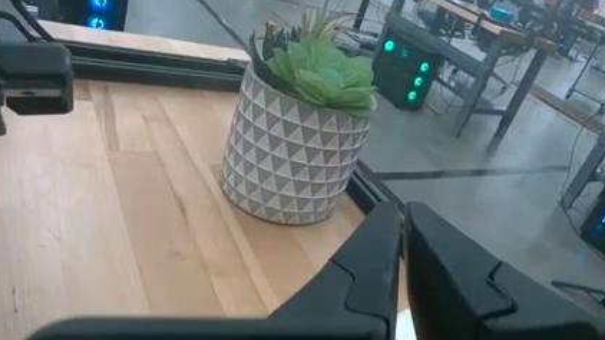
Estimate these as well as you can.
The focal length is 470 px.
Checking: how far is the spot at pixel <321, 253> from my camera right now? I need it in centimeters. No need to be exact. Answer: 44cm.
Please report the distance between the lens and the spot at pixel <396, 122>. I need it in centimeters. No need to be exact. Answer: 340cm.
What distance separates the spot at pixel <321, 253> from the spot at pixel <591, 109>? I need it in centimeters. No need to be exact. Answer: 425cm.
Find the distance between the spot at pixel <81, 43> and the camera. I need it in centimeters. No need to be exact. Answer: 64cm.
